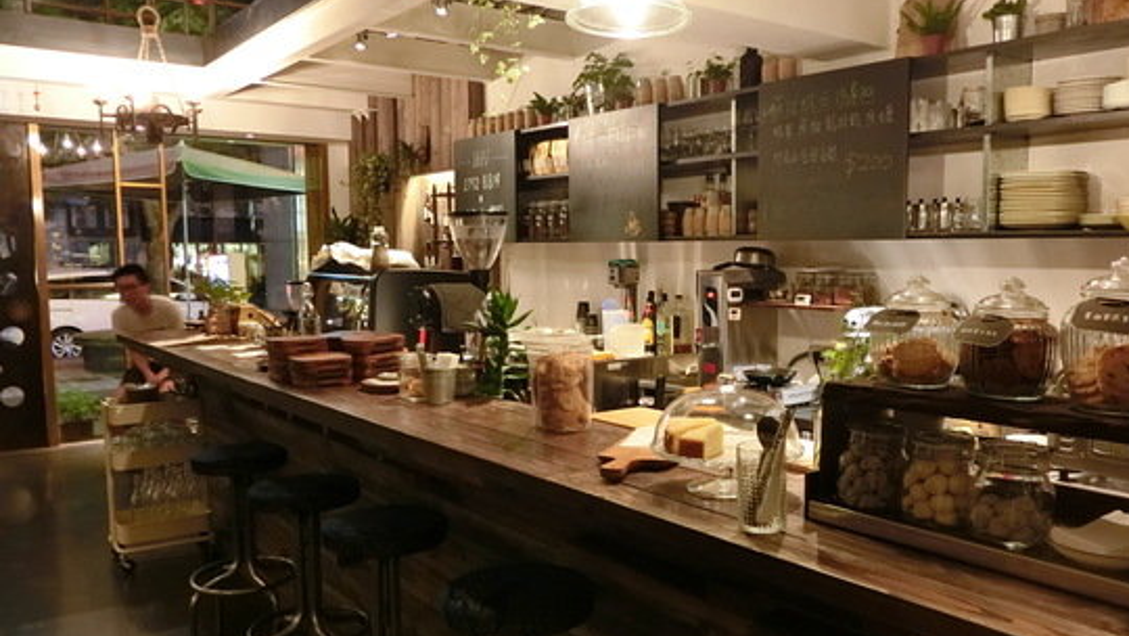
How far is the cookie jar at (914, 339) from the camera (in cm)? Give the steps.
Edges: (918, 276), (917, 387)
Physical span ≈ 19.6 cm
Span in the image = √((918 − 917)² + (387 − 276)²) = 111 px
Focal length ≈ 910 px
Depth = focal length × physical span / span in the image = 910 × 19.6 / 111 = 160.7 cm
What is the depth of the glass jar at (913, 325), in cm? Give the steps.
Edges: (917, 276), (917, 387)
Physical span ≈ 19.6 cm
Span in the image = 387 − 276 = 111 px
Depth = focal length × physical span / span in the image = 910 × 19.6 / 111 = 160.7 cm
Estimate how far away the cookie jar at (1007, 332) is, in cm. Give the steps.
Edges: (1012, 277), (1013, 401)
Physical span ≈ 19.9 cm
Span in the image = √((1013 − 1012)² + (401 − 277)²) = 124 px
Depth = focal length × physical span / span in the image = 910 × 19.9 / 124 = 146.0 cm
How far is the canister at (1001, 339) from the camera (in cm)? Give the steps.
Edges: (1011, 277), (1011, 400)
Physical span ≈ 19.8 cm
Span in the image = 400 − 277 = 123 px
Depth = focal length × physical span / span in the image = 910 × 19.8 / 123 = 146.5 cm
